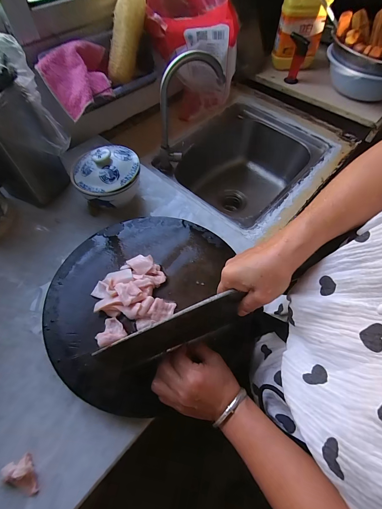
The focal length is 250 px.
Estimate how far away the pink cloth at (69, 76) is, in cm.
54.9
